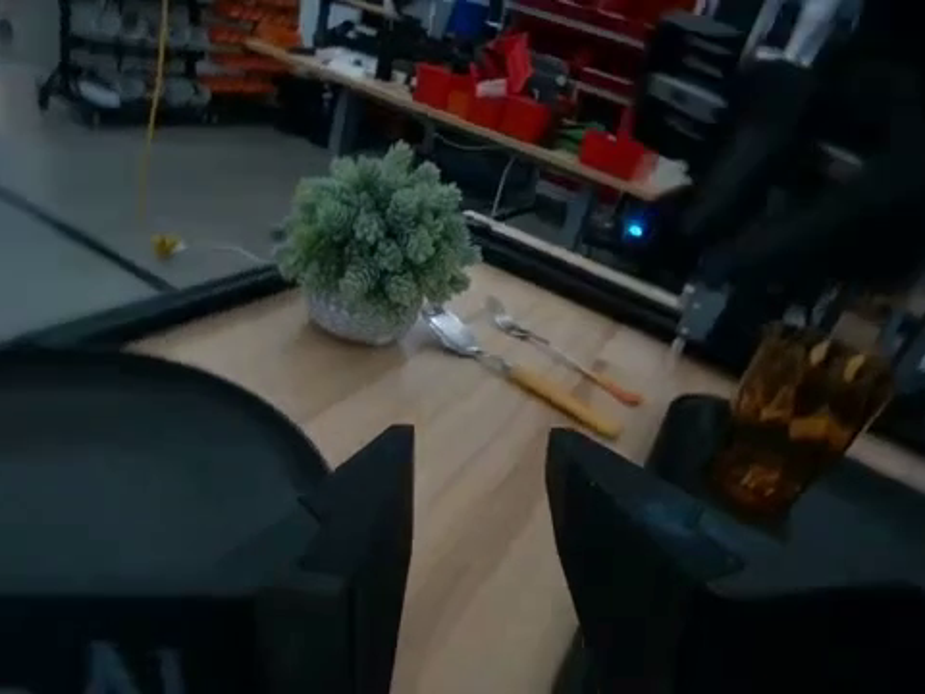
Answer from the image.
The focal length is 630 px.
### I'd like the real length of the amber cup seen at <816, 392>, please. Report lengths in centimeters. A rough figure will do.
13

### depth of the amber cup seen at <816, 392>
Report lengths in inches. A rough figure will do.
15

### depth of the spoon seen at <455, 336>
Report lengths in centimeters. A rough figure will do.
53

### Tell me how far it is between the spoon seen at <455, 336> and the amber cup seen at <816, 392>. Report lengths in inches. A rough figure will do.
10

